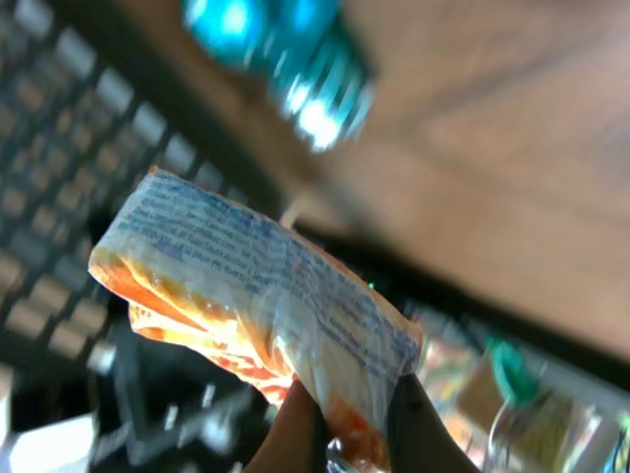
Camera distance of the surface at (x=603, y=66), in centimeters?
Close to 10.2 centimeters.

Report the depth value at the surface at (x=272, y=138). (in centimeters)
It's 35.0 centimeters away.

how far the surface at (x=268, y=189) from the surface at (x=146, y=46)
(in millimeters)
That's roughly 170 millimeters.

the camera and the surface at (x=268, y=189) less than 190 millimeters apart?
No

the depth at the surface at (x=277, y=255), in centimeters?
The depth is 9.4 centimeters.

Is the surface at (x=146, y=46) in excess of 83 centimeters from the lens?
No

